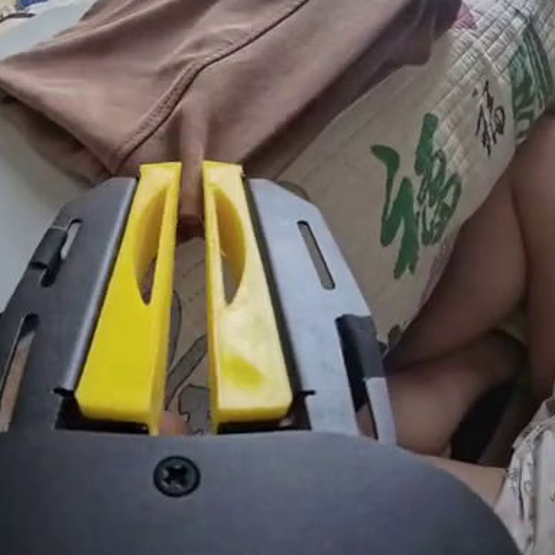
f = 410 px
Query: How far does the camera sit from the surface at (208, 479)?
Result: About 5.7 centimeters
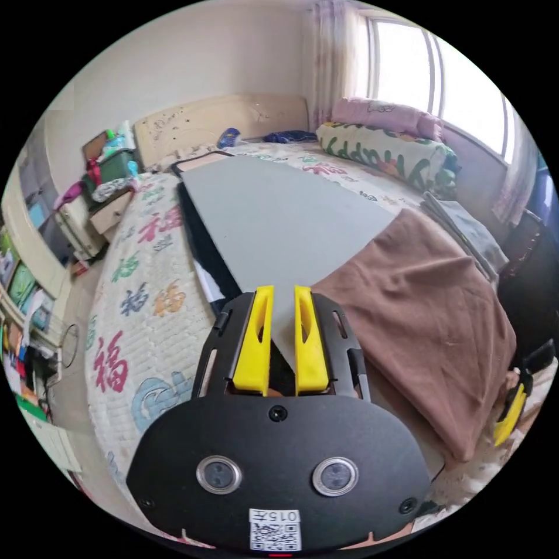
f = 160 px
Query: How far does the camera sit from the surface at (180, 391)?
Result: About 21.6 centimeters
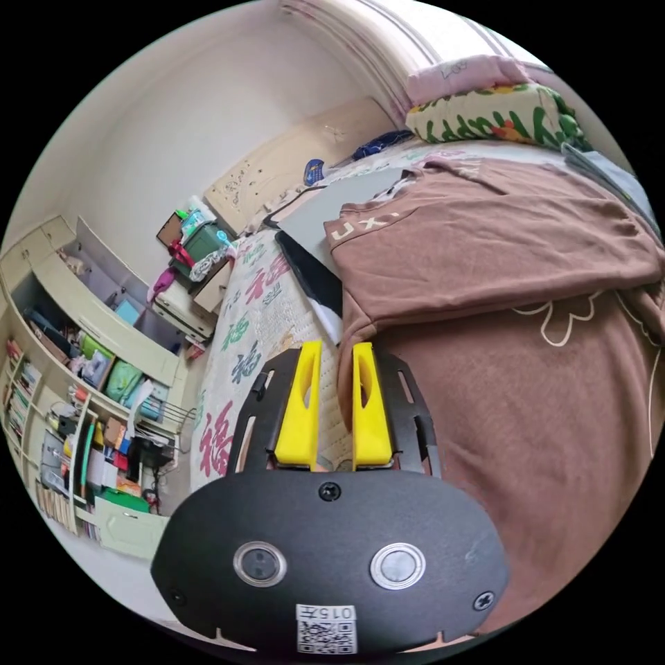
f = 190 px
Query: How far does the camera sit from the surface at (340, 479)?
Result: About 4.9 centimeters
